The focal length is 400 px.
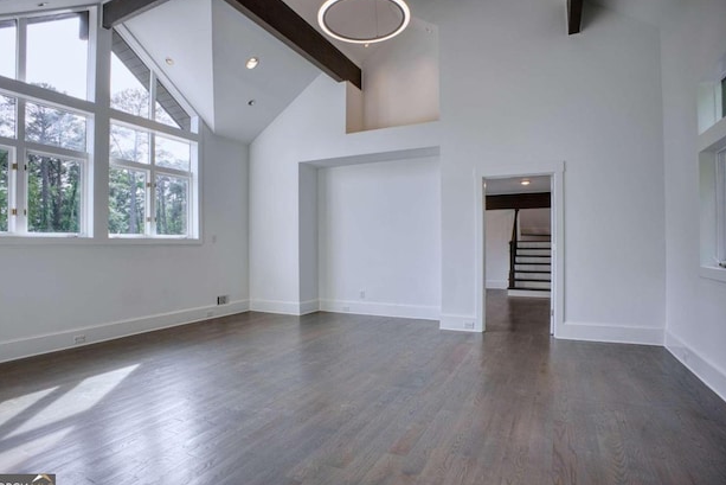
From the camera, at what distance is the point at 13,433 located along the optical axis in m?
2.52

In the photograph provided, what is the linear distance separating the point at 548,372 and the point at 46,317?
17.3ft

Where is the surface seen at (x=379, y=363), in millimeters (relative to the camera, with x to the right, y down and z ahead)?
(166, 1218, 4026)

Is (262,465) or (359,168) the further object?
(359,168)

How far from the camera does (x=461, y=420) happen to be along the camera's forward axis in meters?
2.72

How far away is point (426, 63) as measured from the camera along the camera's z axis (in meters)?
6.46

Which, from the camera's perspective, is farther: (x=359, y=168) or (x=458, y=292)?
(x=359, y=168)

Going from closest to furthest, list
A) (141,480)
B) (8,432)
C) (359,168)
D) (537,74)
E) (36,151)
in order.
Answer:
(141,480), (8,432), (36,151), (537,74), (359,168)

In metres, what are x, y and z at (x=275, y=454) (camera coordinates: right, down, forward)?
(-0.50, 1.21, 2.27)

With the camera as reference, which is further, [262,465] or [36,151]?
[36,151]

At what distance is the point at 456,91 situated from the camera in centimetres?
553

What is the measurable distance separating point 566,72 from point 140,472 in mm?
5753

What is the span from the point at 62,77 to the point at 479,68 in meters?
5.11

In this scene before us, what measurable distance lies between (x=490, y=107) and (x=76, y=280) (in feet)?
18.3

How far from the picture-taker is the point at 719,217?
3.49 metres

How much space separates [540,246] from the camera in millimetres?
10157

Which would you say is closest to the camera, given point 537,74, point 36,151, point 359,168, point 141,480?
point 141,480

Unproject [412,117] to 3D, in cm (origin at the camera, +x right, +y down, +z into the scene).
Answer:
(80, -200, 648)

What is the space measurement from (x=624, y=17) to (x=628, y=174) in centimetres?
185

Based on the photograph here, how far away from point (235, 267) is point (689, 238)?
20.4ft

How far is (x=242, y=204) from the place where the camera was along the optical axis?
7.13 metres

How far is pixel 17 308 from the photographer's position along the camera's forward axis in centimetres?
414

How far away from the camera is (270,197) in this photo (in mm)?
7038
